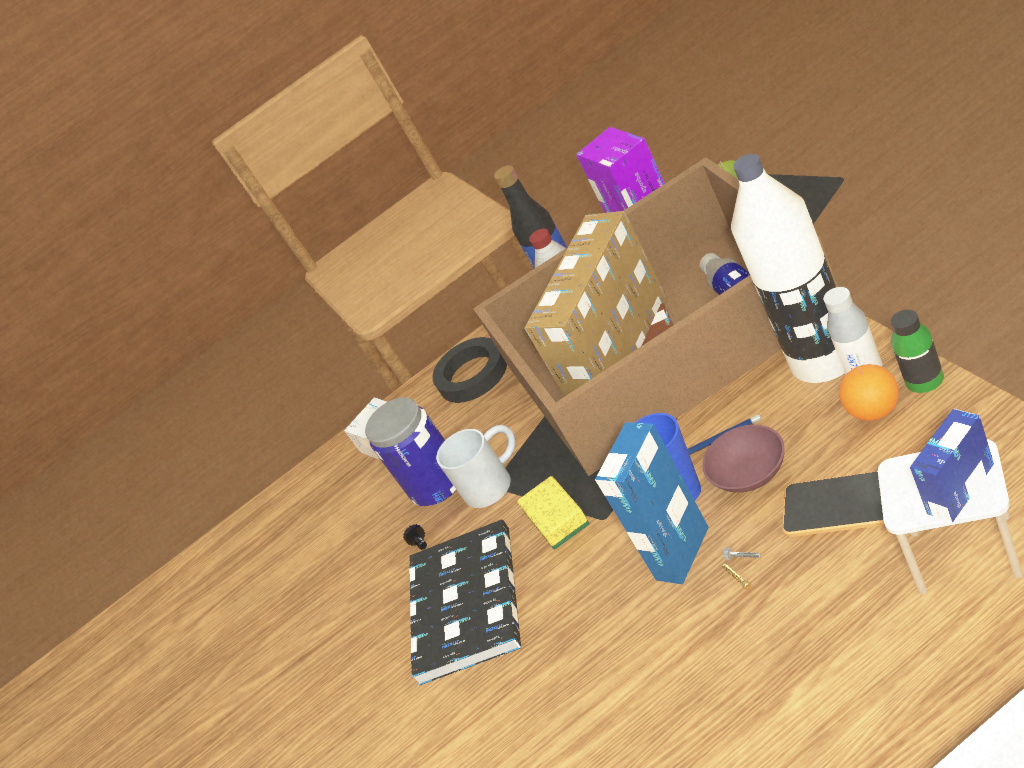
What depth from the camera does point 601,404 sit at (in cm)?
155.6

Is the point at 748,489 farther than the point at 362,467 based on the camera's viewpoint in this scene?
No

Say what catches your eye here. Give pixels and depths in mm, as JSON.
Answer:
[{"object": "bowl", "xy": [744, 458], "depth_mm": 1502}, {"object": "jar", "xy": [410, 450], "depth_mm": 1630}]

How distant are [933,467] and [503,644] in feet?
1.80

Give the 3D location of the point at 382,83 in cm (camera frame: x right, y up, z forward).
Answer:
(-29.8, 69.1, 286.6)

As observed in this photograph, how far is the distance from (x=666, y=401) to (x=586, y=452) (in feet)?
0.40

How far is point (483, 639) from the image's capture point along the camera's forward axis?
4.790 feet

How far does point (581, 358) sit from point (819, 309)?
0.31 m

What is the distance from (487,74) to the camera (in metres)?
3.97

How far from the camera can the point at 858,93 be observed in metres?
3.33

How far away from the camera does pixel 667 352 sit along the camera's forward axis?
1552 mm

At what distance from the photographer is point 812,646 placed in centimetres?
127.9

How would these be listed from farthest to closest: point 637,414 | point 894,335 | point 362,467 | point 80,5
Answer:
point 80,5
point 362,467
point 637,414
point 894,335

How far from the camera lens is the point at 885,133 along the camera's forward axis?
10.352 feet

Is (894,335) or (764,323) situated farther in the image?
(764,323)

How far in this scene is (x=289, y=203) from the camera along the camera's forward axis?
384.0 centimetres

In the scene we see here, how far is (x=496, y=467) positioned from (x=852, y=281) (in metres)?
1.46

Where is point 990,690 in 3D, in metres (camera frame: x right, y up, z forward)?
(0.446, -0.286, 1.161)
